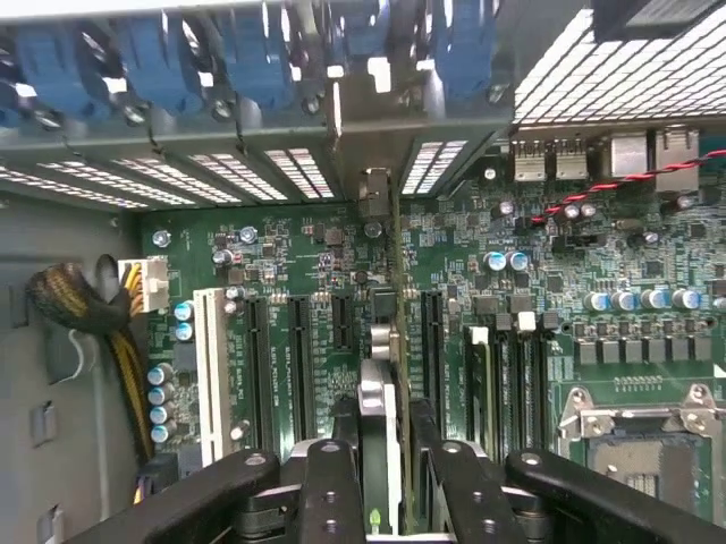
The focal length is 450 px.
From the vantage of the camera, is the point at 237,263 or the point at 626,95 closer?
the point at 626,95

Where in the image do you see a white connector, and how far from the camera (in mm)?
(148, 282), 192 mm

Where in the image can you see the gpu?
(388, 339)

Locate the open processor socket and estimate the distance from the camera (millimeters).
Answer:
[635,442], 206 millimeters

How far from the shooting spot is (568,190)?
206 millimetres

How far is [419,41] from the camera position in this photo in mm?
92

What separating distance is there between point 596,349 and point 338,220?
13.4 cm

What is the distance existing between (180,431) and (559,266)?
196 millimetres

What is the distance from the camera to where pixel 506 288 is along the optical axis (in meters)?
0.208

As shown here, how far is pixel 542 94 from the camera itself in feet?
0.463

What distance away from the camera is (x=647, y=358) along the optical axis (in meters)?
0.203

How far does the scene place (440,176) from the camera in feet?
0.529

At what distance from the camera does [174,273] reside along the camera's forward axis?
213 millimetres

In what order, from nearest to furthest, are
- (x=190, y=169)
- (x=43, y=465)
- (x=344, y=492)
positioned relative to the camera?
(x=344, y=492) → (x=190, y=169) → (x=43, y=465)

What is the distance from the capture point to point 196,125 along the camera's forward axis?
0.102 m

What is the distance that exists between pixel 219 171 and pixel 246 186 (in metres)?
0.026

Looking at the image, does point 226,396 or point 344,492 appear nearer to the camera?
point 344,492

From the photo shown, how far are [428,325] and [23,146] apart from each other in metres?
0.161

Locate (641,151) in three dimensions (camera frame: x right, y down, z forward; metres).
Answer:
(0.112, -0.051, 0.177)

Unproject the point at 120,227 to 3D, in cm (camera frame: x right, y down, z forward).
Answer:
(-11.3, -2.4, 20.7)

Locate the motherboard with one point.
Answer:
(305, 261)
